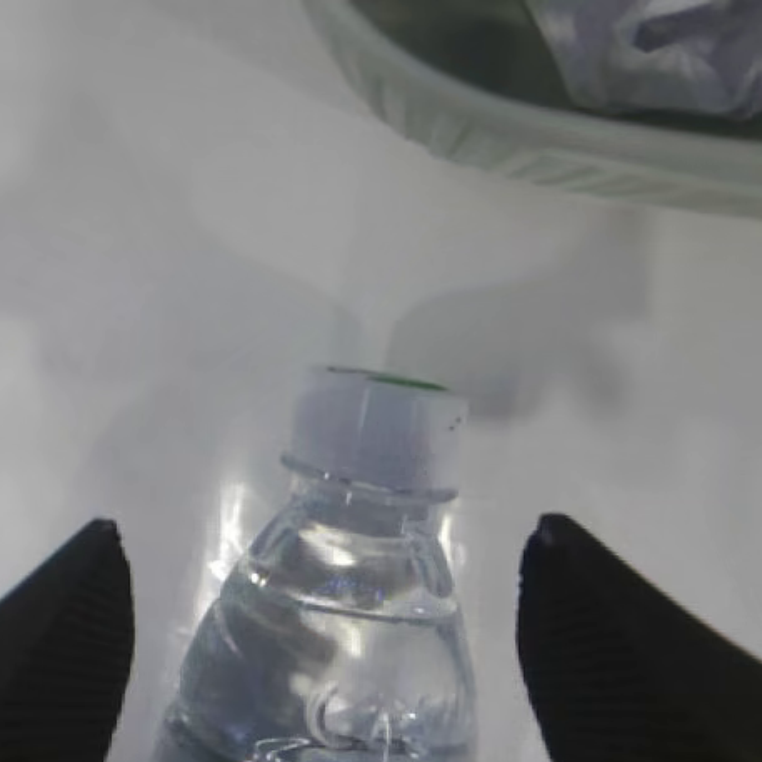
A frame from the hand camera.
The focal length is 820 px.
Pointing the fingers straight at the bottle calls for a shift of 0.002 metres to the right and 0.052 metres down.
